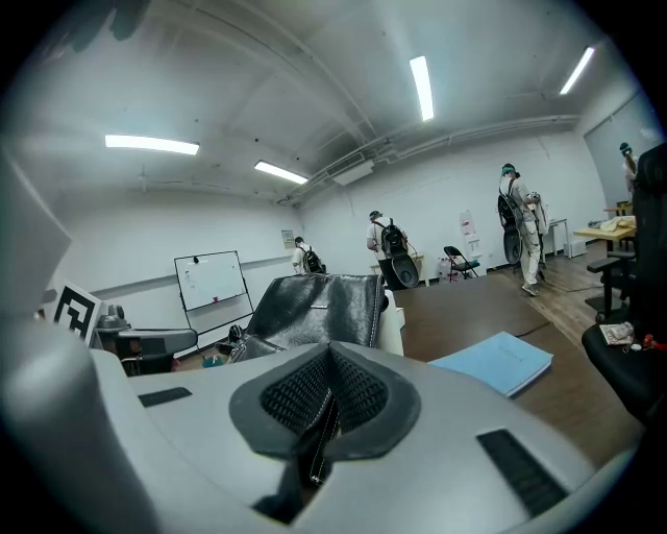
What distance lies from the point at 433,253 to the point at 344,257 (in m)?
2.310

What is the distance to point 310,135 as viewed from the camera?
2.620 metres

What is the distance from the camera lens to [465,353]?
0.266 m

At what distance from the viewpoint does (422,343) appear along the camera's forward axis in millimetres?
376

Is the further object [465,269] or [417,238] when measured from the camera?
[417,238]

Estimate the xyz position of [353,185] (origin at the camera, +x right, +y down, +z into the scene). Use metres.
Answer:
(0.581, -2.131, 4.012)

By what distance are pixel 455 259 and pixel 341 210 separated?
3140 millimetres

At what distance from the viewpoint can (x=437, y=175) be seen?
2904 millimetres

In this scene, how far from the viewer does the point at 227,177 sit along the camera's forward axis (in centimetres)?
282.3

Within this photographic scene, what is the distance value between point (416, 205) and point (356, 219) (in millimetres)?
1542

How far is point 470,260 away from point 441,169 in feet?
6.966

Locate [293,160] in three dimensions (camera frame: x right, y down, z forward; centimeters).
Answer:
(-89.6, -237.3, 319.1)

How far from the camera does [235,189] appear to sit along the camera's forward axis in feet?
10.036

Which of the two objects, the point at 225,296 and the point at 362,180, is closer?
the point at 225,296

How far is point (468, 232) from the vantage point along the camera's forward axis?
2.764 m

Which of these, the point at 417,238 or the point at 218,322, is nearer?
the point at 218,322

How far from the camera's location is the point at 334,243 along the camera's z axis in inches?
181.08
